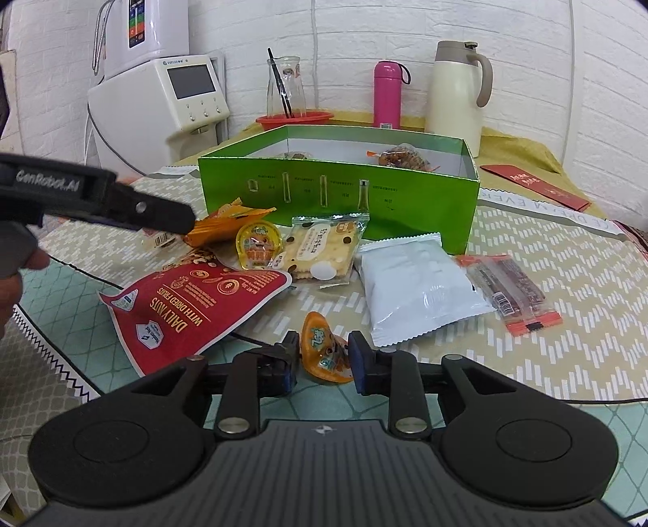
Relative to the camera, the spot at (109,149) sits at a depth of 74.6 cm.
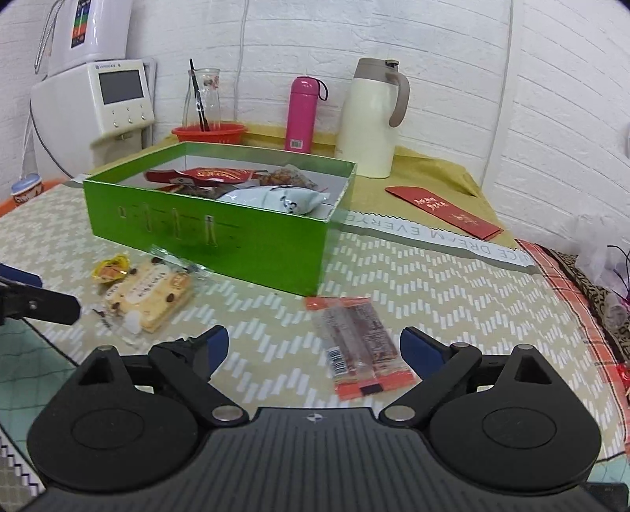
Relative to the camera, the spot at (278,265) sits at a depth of 22.9 cm.
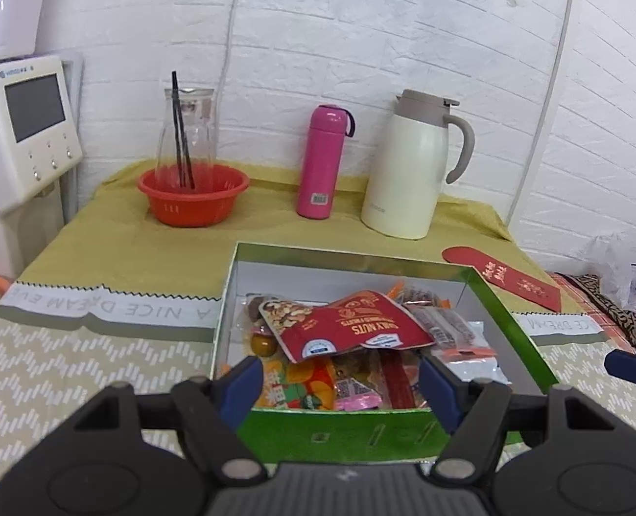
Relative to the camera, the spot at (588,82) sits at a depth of 61.7 cm.
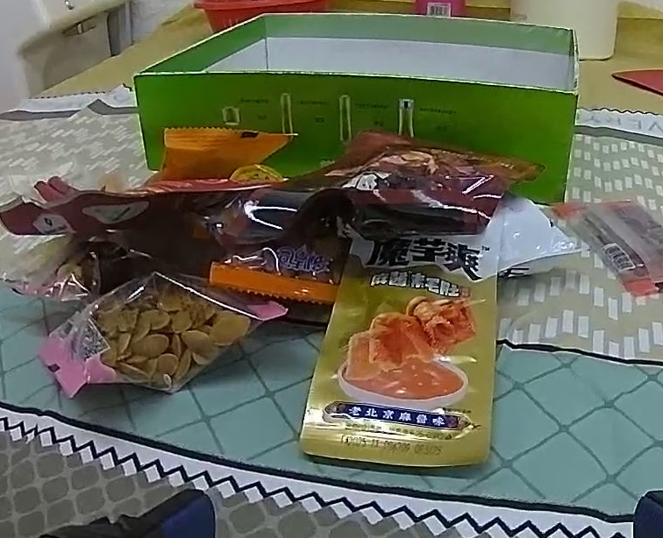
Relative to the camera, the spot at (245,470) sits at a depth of 21.3 cm.
